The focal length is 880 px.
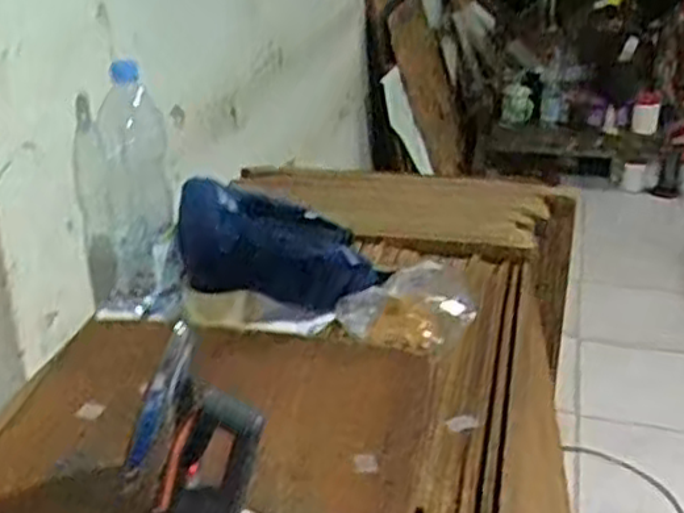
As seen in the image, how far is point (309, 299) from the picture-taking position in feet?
3.824

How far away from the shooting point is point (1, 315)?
1.037 m

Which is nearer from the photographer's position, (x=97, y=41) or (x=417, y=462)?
(x=417, y=462)

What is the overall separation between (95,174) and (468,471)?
0.612m

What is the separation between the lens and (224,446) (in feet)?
2.644

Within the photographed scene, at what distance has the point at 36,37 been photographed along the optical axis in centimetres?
103.0

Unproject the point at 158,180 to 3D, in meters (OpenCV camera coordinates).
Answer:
(-0.235, -0.097, 1.137)

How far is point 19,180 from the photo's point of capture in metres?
1.035

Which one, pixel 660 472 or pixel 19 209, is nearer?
pixel 19 209

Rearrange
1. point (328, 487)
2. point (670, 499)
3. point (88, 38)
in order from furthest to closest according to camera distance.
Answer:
point (670, 499)
point (88, 38)
point (328, 487)

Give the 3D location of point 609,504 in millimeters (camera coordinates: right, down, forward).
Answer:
(616, 571, 2024)

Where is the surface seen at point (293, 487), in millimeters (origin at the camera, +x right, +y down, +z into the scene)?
(-50, 240, 921)

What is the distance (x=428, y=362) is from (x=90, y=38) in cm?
59.6

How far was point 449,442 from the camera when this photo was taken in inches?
39.20

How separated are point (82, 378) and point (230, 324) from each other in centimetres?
21.4

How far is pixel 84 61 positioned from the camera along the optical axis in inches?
45.01

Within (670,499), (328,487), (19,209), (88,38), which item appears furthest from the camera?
(670,499)

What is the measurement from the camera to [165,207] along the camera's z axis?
1.178 metres

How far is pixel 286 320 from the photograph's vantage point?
116.3 centimetres

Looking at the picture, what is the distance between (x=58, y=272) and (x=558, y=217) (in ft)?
3.014

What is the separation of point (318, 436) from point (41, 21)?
57.5cm

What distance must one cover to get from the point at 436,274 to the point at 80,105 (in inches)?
20.34

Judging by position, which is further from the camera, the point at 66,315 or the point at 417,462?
the point at 66,315
